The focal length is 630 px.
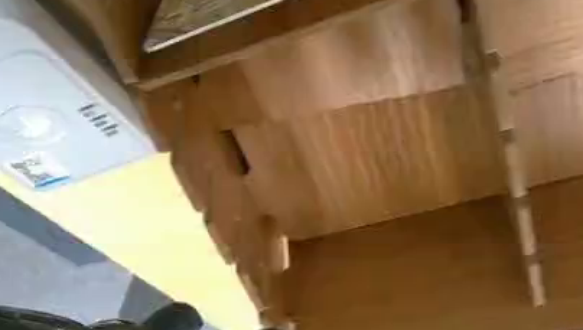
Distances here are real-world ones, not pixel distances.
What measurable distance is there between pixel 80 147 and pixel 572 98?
0.684 ft

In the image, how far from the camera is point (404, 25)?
0.192 metres

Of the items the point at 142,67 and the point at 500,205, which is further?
the point at 500,205

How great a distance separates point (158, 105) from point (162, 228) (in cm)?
23.6

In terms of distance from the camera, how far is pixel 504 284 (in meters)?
0.236

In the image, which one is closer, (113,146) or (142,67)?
(142,67)

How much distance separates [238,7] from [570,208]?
0.172 metres

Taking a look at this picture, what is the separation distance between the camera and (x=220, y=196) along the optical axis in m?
0.227

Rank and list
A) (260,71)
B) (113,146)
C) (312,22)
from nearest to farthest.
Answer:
(312,22), (260,71), (113,146)

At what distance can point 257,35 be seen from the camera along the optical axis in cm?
17.5

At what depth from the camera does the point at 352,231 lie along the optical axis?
271mm

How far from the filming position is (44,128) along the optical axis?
275 millimetres

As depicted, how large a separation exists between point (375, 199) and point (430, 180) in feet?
0.077

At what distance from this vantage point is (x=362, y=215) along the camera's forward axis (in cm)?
26.7

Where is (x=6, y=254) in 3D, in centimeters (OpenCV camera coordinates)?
(-95.1, 29.8, 202.5)

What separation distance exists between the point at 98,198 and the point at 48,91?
0.137 m

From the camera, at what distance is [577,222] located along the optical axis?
0.238m

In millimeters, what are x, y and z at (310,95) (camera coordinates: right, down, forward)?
(6, -24, 219)

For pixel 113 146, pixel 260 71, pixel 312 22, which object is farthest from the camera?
pixel 113 146

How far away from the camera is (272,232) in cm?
26.9

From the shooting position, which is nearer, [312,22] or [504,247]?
[312,22]

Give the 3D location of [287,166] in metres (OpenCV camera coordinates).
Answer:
(-0.002, 0.001, 0.253)

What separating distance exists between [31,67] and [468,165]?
0.176m
